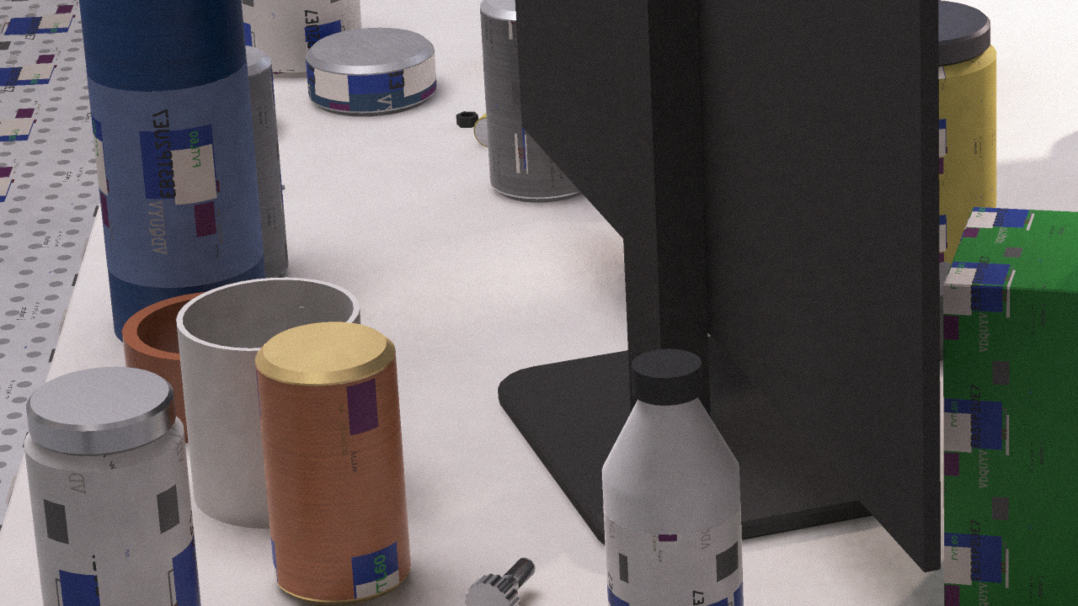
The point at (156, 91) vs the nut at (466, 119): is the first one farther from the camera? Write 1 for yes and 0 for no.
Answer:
0
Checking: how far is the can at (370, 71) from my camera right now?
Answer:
2.26m
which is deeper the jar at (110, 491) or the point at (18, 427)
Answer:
the point at (18, 427)
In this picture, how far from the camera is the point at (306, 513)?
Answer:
1.64m
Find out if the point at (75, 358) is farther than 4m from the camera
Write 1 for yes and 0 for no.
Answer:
0
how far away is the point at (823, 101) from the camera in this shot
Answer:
1.53m
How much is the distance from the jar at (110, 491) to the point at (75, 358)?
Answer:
0.44m
